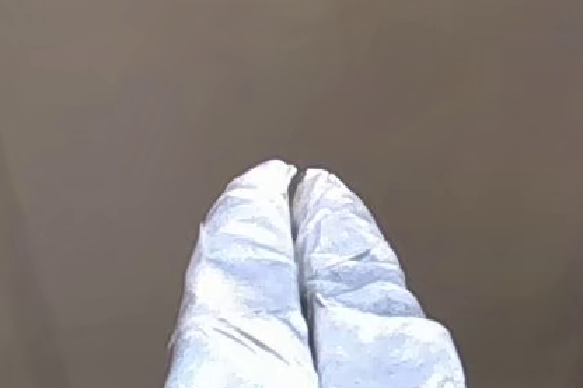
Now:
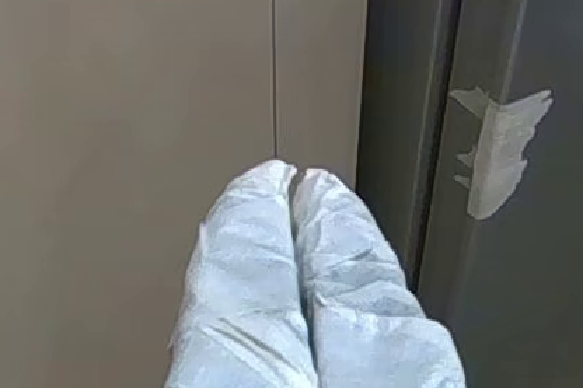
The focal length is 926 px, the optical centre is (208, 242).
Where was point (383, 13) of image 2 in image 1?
out of view
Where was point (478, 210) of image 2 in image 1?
out of view
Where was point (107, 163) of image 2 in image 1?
[507, 35]
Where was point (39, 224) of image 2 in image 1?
[433, 76]
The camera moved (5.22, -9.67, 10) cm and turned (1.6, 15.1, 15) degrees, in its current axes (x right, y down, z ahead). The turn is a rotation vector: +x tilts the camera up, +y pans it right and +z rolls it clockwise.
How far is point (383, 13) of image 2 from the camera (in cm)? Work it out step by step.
Same point in image 1: out of view, so can't triangulate
Estimated depth ≈ 59.1 cm
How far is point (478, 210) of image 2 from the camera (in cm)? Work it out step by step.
Same point in image 1: out of view, so can't triangulate
Estimated depth ≈ 60.9 cm
